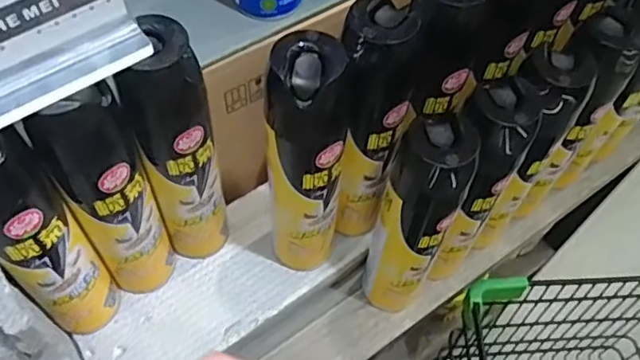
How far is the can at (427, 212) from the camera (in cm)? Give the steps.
Opposite edges: (455, 113), (383, 309)
Real span ≈ 19.2 cm
Apparent span = √((455 − 383)² + (309 − 113)²) = 209 px
Focal length ≈ 590 px
Distance = focal length × real span ÷ apparent span = 590 × 19.2 ÷ 209 = 54.2 cm
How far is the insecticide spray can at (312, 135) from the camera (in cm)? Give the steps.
Opposite edges: (307, 30), (307, 270)
Real span ≈ 21.0 cm
Apparent span = 270 − 30 = 240 px
Distance = focal length × real span ÷ apparent span = 590 × 21.0 ÷ 240 = 51.6 cm
